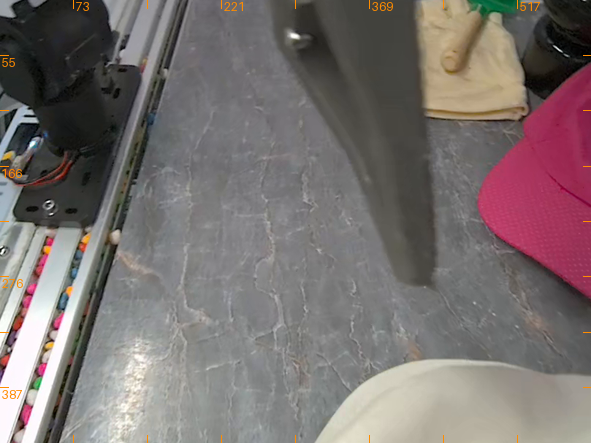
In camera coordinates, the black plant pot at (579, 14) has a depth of 0.466m.
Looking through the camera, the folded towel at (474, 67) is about 0.550m away.
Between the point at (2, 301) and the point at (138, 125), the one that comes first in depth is the point at (2, 301).
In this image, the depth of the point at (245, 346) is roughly 0.367m.
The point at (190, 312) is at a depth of 0.384m.
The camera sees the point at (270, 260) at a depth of 0.412m.
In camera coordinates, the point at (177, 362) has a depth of 0.359m.
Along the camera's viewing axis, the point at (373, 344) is 0.368m out.
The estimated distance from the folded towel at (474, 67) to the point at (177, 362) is 0.425m.
